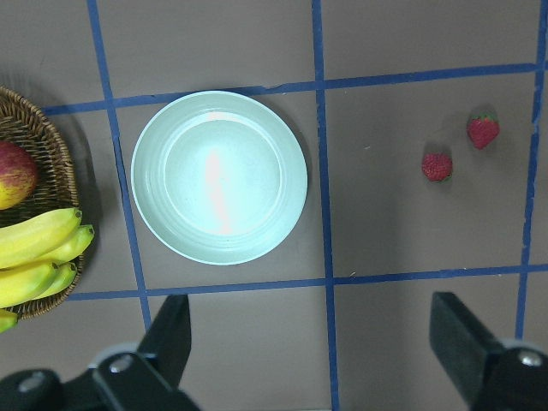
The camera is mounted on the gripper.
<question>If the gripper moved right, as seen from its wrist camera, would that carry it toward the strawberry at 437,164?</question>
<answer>yes</answer>
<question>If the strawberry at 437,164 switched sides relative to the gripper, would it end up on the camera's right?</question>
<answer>no</answer>
